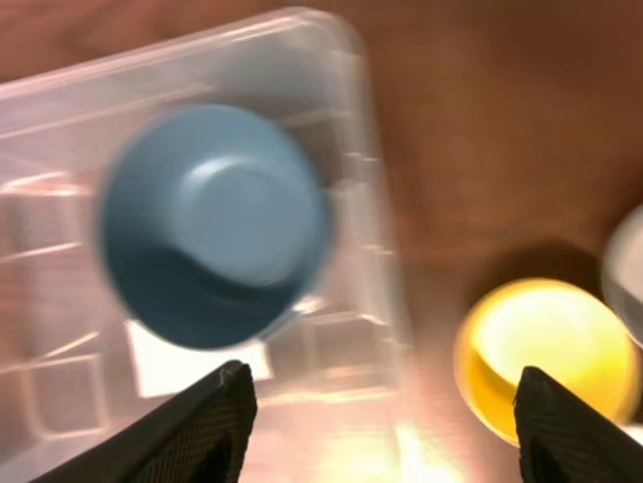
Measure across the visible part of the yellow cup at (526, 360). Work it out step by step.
Physical size ≈ 12.8 cm
Endpoints: (456, 375), (630, 340)
Apparent size = √((630 - 456)² + (375 - 340)²) = 177 px
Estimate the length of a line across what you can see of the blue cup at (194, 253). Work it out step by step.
Physical size ≈ 16.6 cm
Endpoints: (148, 326), (277, 127)
Apparent size = √((277 - 148)² + (326 - 127)²) = 237 px
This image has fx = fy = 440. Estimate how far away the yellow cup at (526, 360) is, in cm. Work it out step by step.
Distance from the camera = focal length × physical size / apparent size = 440 × 12.8 / 177 = 31.8 cm
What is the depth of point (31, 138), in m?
0.319
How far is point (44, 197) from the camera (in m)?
0.403
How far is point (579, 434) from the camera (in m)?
0.065
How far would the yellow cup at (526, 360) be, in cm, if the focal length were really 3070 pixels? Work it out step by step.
Distance from the camera = focal length × physical size / apparent size = 3070 × 12.8 / 177 = 222.0 cm
